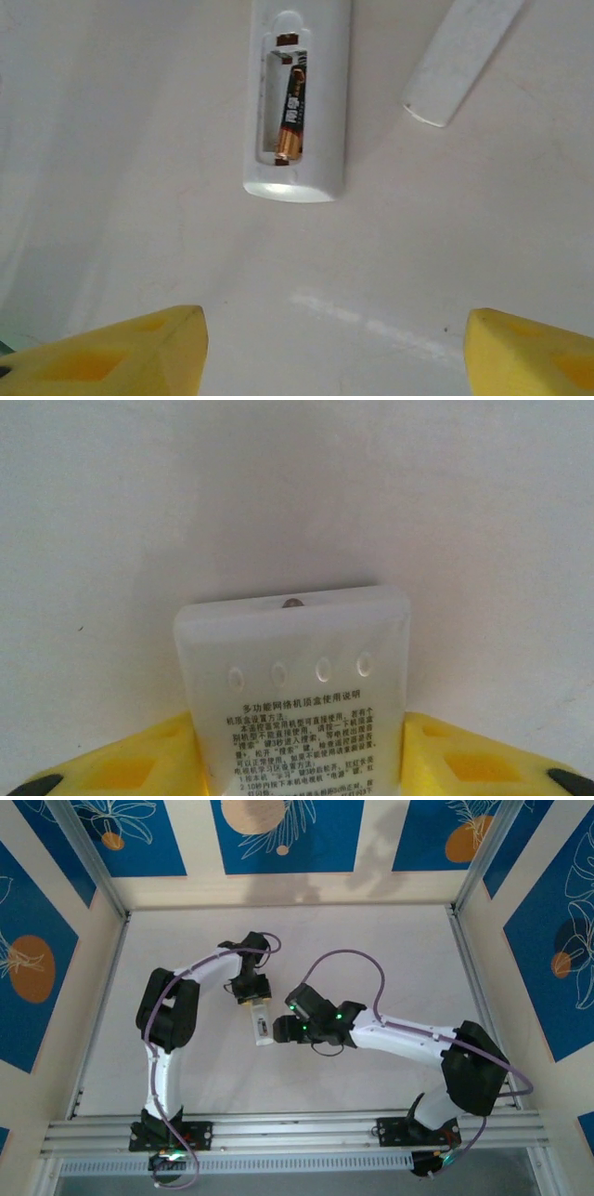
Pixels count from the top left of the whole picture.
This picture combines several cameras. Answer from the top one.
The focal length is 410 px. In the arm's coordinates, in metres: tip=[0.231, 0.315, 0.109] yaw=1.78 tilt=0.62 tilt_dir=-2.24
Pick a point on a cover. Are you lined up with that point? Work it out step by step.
Cover: pixel (462, 51)
Going straight down, the gripper lands at: (422, 257)
Offset right in the picture ~ 0.016 m
Offset up in the picture ~ 0.086 m
Picture right, in the arm's axes = (cos(yaw), sin(yaw)) = (cos(1.78), sin(1.78)) = (-0.208, 0.978)
Picture up, in the arm's axes = (-sin(yaw), cos(yaw)) = (-0.978, -0.208)
Move = offset right * picture right + offset up * picture up = 0.016 * (-0.208, 0.978) + 0.086 * (-0.978, -0.208) = (-0.087, -0.002) m
Target = tip + move = (0.231, 0.315) + (-0.087, -0.002) = (0.144, 0.313) m
Length of the move = sqrt((-0.087)**2 + (-0.002)**2) = 0.087 m
Lined up (within 0.02 m)? 0.087 >= 0.02, so no
